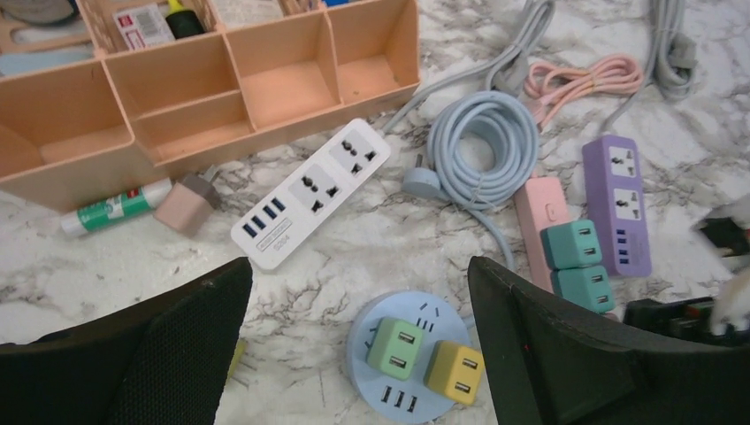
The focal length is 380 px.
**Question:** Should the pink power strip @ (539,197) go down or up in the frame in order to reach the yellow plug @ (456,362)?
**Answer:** down

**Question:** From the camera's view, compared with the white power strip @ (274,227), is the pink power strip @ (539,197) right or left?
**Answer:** right

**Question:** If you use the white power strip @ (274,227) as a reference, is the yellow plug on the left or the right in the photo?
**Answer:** right

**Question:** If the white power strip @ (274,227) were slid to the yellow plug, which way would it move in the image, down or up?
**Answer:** down

